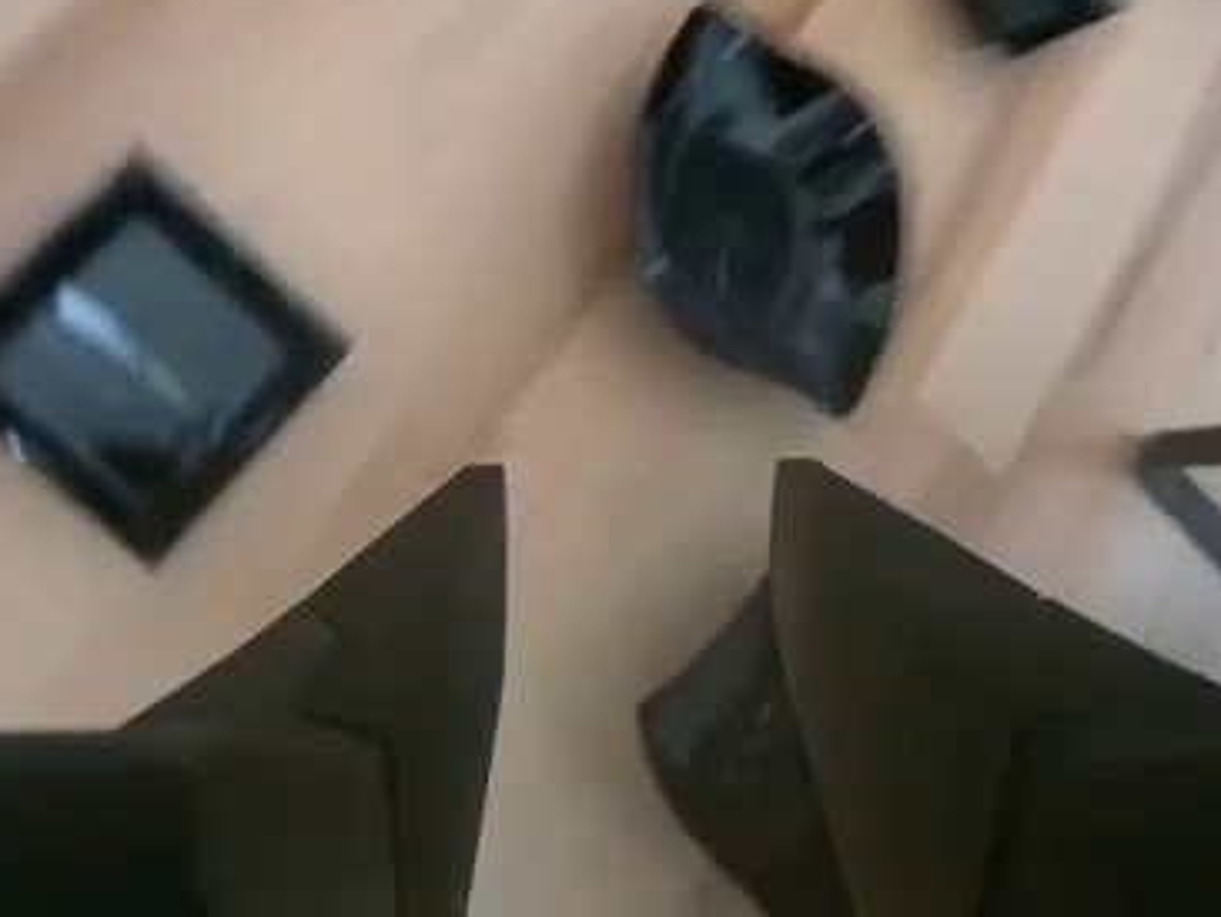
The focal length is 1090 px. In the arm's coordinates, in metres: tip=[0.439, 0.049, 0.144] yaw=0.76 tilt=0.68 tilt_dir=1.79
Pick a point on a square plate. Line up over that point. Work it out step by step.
Square plate: pixel (132, 356)
Where the gripper would land: (332, 530)
Gap right in the picture ≈ -0.046 m
Gap up in the picture ≈ 0.036 m
Picture right, in the arm's axes = (cos(yaw), sin(yaw)) = (cos(0.76), sin(0.76)) = (0.725, 0.689)
Picture up, in the arm's axes = (-sin(yaw), cos(yaw)) = (-0.689, 0.725)
Move = gap right * picture right + gap up * picture up = -0.046 * (0.725, 0.689) + 0.036 * (-0.689, 0.725) = (-0.058, -0.006) m
Goal = tip + move = (0.439, 0.049) + (-0.058, -0.006) = (0.381, 0.043) m
Distance to move = sqrt((-0.058)^2 + (-0.006)^2) = 0.058 m
Lined up already (within 0.02 m)? 0.058 >= 0.02, so no
